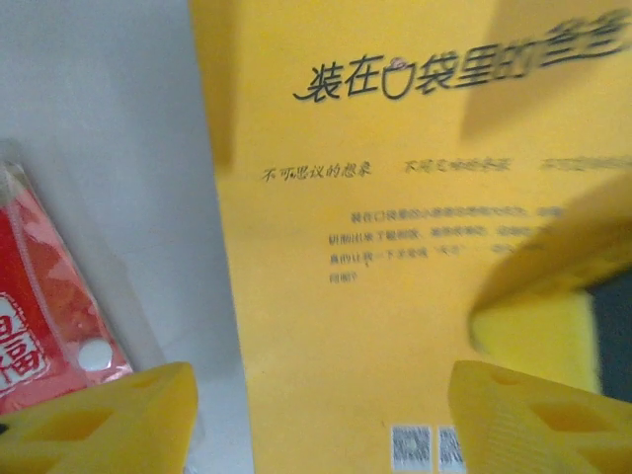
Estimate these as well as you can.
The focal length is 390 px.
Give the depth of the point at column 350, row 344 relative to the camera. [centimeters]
13.3 centimeters, roughly.
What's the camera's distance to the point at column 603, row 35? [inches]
Maybe 3.6 inches.
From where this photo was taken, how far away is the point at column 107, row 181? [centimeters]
About 15.2 centimeters.
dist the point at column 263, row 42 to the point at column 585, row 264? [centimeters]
11.3 centimeters or so.
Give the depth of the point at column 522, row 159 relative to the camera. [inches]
Maybe 4.2 inches.
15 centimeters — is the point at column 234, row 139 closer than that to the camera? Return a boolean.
true
